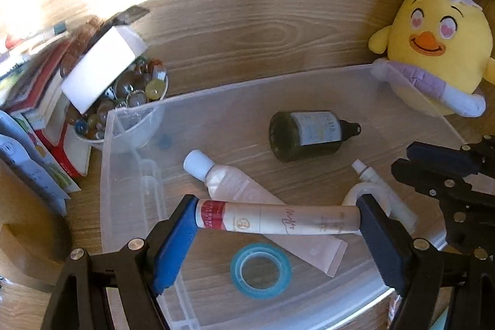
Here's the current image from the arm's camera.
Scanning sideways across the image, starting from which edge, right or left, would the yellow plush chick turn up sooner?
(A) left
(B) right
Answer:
(B)
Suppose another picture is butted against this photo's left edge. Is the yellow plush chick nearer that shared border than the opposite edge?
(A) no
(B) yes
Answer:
(A)
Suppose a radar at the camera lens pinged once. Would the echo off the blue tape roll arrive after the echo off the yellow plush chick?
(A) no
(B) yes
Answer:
(A)
